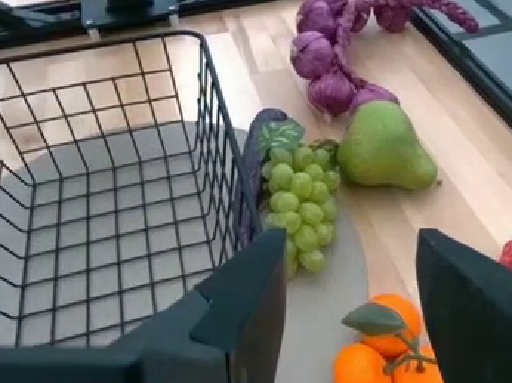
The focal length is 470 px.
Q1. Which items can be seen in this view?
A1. A black wire basket, green grapes, a green pear, a string of purple onions, orange citrus fruits with a leaf, a dark purple item behind the grapes, part of a red object and dark gripper fingers are visible.

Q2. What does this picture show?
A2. A gripper's dark fingers reach over a wooden surface with a round grey mat, where an empty black wire basket sits beside various fruits and vegetables.

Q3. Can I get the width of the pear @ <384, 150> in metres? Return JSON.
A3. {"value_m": 0.073}

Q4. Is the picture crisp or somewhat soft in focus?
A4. It is somewhat soft and slightly blurry.

